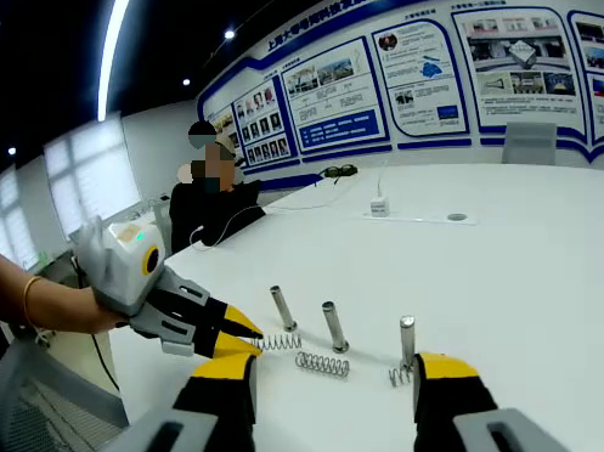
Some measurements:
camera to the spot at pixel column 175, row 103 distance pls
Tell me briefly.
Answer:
Estimated at 4.13m.
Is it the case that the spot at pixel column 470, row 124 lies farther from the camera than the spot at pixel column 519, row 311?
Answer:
Yes
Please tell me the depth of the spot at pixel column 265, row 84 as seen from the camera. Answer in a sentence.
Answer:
That's 2.95m.
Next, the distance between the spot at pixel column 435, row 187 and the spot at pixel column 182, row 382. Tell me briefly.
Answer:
Around 0.73m, point to point.
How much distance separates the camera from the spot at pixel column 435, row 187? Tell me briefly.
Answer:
About 0.65m from the camera.
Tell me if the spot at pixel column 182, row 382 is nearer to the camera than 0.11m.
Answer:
No
